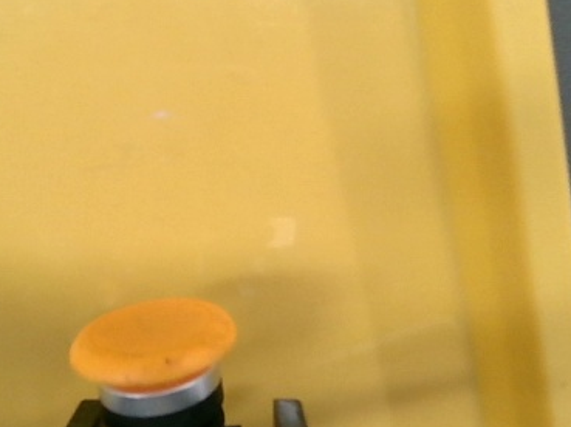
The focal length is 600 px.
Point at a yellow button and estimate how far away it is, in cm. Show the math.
Position in the image: (157, 367)
Opposite edges: (70, 354), (235, 337)
Apparent span = √((235 − 70)² + (354 − 337)²) = 166 px
Physical span ≈ 3.8 cm
Depth = focal length × physical span ÷ apparent span = 600 × 3.8 ÷ 166 = 13.7 cm
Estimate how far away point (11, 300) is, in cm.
18.3
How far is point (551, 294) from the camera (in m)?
0.171
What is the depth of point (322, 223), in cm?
18.5
